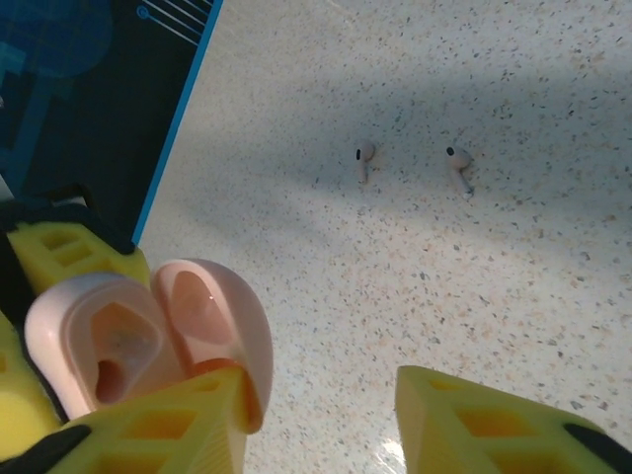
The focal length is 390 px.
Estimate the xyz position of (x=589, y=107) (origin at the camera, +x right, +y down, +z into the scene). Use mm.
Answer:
(134, -66, 188)

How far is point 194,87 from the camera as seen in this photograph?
619 mm

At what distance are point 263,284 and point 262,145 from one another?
155mm

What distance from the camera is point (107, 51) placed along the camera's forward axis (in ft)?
1.990

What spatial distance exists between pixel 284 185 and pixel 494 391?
308 millimetres

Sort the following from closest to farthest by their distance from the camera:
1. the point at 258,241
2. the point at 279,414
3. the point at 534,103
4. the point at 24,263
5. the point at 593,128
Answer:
the point at 24,263
the point at 593,128
the point at 534,103
the point at 279,414
the point at 258,241

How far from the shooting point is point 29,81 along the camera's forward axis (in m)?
0.561

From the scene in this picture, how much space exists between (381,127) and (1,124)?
1.900 ft

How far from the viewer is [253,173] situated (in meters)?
0.412

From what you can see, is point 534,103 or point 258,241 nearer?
point 534,103

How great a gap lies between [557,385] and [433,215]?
111 mm

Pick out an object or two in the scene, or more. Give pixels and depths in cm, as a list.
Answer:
- empty pink cavities (104, 346): 8.6 cm

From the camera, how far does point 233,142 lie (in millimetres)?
465

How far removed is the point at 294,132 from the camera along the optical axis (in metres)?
0.373

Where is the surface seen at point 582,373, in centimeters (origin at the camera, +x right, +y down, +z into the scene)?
(11.4, 5.7, 16.5)

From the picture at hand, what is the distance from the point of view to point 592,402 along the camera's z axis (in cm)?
16.0

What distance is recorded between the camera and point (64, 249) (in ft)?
0.389

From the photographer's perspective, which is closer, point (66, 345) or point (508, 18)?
point (66, 345)
